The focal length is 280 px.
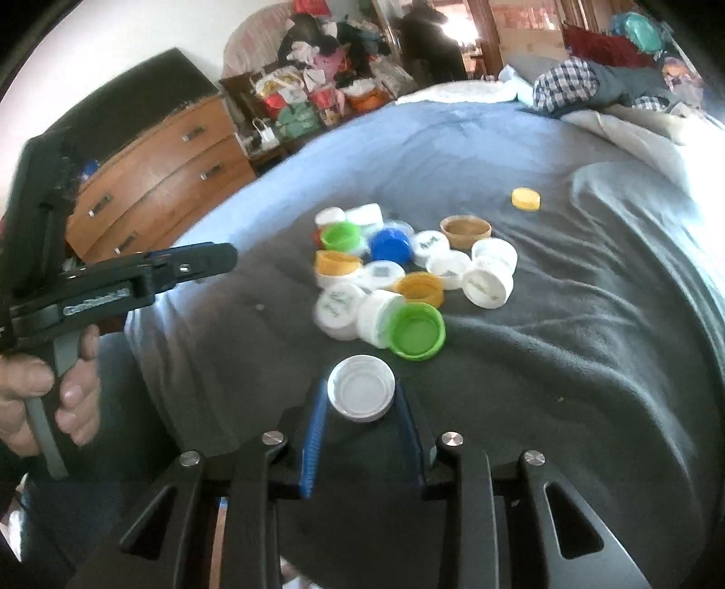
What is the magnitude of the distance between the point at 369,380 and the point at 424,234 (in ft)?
0.412

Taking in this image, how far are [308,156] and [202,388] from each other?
48.2 centimetres

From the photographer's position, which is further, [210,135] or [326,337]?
[210,135]

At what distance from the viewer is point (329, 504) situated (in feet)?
0.341

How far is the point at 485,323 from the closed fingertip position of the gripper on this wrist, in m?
0.076

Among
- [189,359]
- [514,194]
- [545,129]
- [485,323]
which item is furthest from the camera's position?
[545,129]

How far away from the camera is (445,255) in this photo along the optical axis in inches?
6.97

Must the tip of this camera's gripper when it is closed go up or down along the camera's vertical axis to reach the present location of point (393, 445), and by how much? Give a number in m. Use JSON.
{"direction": "down", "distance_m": 0.024}

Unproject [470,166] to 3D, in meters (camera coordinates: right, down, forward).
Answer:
(0.142, -0.184, 0.297)

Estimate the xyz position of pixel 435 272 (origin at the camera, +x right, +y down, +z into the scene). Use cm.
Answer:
(4.8, -2.4, 16.7)

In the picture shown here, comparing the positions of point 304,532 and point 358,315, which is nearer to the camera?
point 304,532

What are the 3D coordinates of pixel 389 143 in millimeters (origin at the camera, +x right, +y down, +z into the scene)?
(55, -294, 419)

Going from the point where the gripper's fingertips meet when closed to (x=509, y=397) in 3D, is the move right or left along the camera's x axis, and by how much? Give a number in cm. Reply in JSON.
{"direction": "right", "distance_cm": 7.0}

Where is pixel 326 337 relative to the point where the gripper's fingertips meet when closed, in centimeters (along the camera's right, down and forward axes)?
(-2.0, -2.1, 3.9)

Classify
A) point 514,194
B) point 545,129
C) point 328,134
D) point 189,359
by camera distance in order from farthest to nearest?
point 328,134
point 545,129
point 514,194
point 189,359

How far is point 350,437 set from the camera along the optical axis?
0.124 meters

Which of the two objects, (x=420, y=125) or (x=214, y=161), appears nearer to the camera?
(x=420, y=125)

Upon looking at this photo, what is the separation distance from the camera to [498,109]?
51.6cm

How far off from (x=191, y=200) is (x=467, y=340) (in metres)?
1.102

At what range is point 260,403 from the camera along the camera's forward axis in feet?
0.493

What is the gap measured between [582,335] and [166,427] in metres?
0.294

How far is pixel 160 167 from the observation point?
717 millimetres

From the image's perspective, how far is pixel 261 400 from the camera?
151 mm

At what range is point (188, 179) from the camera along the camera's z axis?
2.695 ft

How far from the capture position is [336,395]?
4.63 inches

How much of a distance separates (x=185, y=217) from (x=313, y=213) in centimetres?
88.1

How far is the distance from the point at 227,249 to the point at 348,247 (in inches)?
3.40
